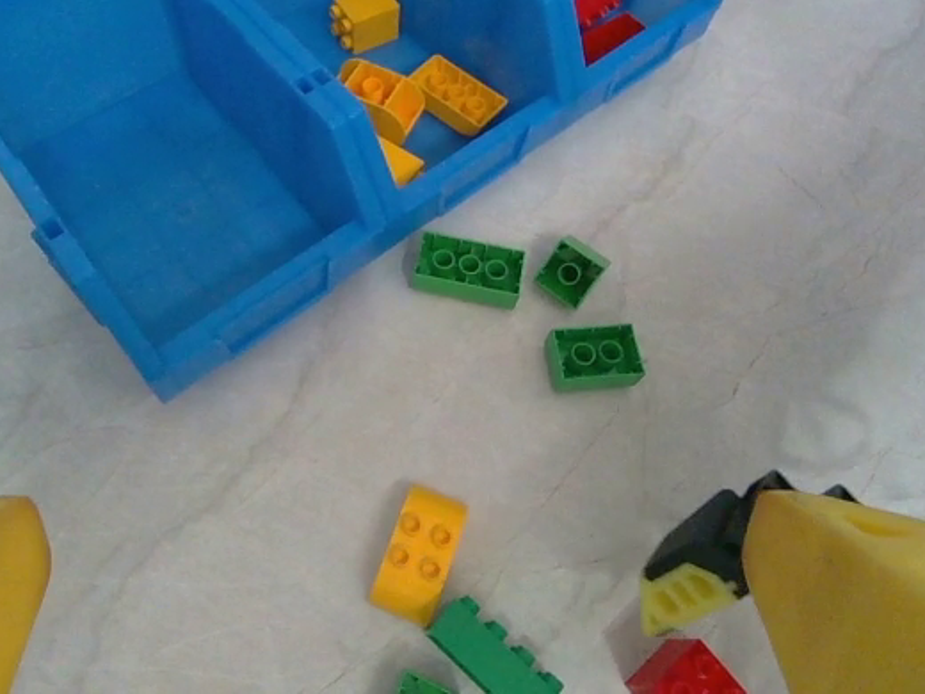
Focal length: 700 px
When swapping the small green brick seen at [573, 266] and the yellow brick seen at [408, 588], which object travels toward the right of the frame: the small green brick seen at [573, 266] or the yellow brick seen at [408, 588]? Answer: the yellow brick
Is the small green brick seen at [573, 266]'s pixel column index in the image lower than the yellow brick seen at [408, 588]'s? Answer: no
